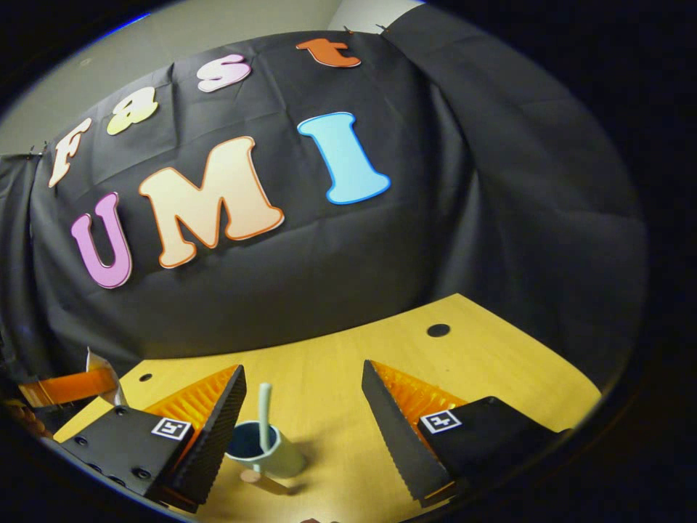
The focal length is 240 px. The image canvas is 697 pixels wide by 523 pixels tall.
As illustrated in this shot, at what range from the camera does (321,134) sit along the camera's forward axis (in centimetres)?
52.9

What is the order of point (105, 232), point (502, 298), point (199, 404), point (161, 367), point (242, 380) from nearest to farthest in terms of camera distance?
point (199, 404)
point (242, 380)
point (105, 232)
point (161, 367)
point (502, 298)

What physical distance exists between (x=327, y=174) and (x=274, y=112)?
0.265 m

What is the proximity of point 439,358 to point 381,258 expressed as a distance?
320mm

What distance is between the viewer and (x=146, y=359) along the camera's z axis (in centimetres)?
53.2

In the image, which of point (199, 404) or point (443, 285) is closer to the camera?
point (199, 404)

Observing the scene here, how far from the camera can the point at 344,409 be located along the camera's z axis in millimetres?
307

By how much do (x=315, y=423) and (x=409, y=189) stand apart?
0.623 meters

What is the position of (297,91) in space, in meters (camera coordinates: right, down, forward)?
(-0.113, -0.565, 0.500)

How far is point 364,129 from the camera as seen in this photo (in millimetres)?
545

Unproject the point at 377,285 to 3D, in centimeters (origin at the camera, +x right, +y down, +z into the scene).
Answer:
(7.8, 7.2, 61.8)

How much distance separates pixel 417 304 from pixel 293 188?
1.632 ft

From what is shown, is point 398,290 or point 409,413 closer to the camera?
point 409,413

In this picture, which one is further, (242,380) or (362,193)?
(362,193)

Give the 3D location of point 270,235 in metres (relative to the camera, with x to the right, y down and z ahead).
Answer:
(-0.190, -0.073, 0.548)

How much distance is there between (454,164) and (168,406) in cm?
77.6

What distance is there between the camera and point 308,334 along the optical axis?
61.3cm

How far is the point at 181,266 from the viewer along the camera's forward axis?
20.20 inches

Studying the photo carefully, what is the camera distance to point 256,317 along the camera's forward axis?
57.7 cm

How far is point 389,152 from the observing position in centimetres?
56.4

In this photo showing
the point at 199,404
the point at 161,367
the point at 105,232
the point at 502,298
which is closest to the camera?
the point at 199,404

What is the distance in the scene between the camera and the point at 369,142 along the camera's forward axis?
55.3 centimetres

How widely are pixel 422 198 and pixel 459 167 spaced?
0.187 metres
